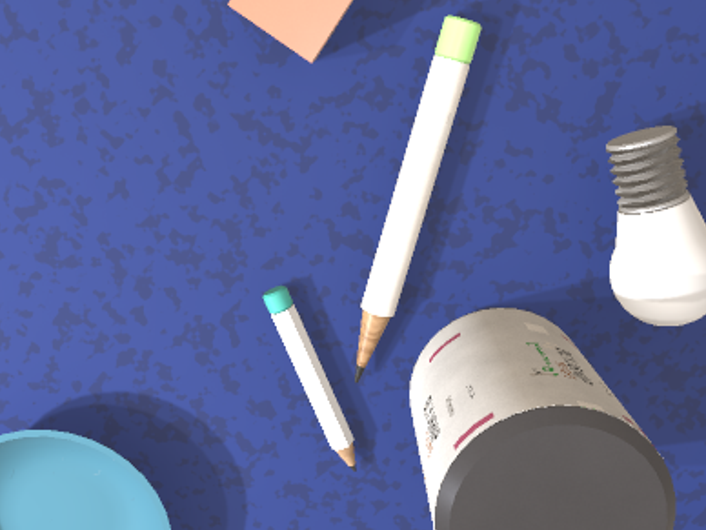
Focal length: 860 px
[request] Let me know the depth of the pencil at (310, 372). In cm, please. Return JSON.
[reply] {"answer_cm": 35.4}
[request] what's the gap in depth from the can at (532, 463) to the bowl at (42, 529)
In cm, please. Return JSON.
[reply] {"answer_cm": 12.1}
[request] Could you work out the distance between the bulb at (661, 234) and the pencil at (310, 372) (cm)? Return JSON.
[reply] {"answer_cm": 14.6}
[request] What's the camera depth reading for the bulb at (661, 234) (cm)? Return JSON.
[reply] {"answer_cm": 31.6}
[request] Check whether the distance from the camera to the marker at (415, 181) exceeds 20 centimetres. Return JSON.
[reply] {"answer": true}
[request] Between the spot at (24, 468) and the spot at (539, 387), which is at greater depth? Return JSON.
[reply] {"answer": "spot at (24, 468)"}
